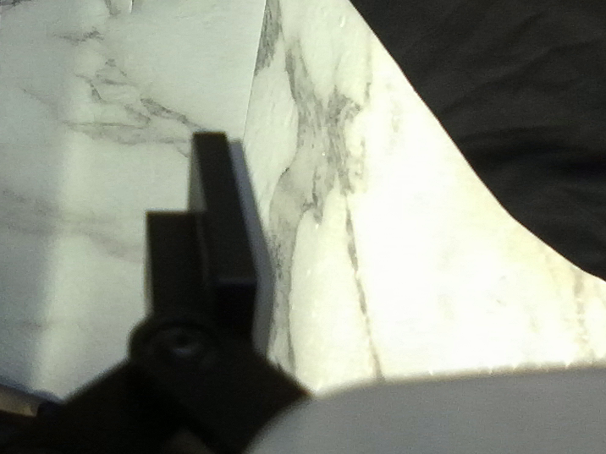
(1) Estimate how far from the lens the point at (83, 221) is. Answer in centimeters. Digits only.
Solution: 53.6
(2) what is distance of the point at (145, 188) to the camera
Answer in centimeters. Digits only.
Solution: 52.3
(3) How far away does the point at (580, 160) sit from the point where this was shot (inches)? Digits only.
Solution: 18.5
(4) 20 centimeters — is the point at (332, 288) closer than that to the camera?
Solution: Nope.
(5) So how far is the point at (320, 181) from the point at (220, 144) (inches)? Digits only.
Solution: 14.3
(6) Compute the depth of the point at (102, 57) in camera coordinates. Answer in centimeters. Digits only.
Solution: 50.6
